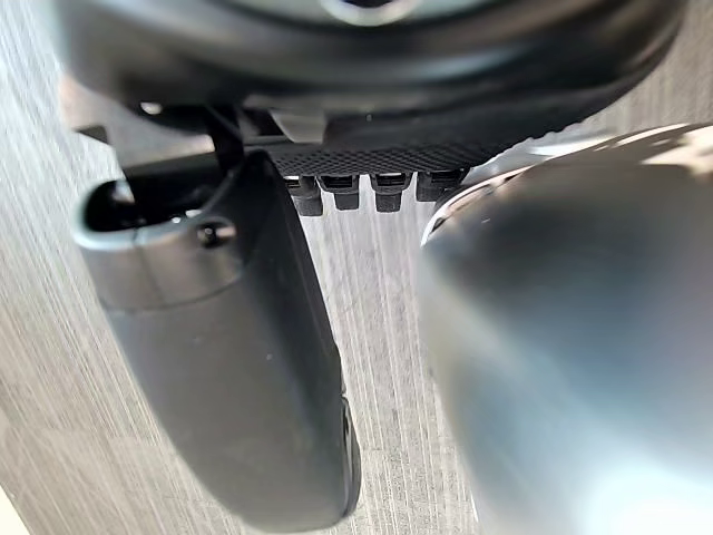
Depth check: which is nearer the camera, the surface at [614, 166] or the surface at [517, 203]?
The surface at [614, 166]
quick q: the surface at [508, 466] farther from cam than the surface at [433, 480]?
No
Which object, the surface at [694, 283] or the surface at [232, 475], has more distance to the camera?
The surface at [694, 283]
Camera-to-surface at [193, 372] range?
Approx. 5.2 cm
